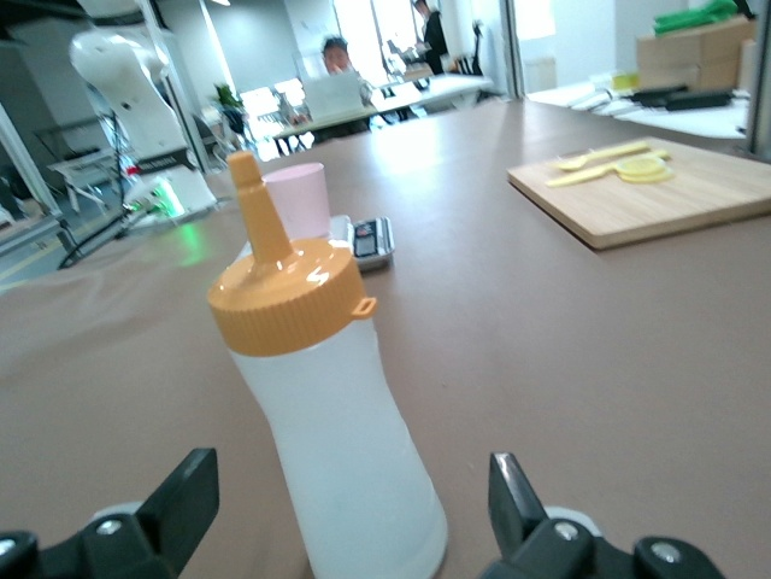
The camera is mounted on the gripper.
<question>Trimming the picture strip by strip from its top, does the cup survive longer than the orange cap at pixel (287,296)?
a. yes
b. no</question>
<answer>b. no</answer>
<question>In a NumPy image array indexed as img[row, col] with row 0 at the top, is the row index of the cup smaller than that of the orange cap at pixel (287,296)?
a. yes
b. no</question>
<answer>a. yes</answer>
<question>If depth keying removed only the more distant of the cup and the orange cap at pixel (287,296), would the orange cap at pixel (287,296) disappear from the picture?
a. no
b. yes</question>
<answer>a. no</answer>
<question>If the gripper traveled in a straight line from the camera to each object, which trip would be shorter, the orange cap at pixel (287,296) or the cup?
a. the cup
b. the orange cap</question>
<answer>b. the orange cap</answer>
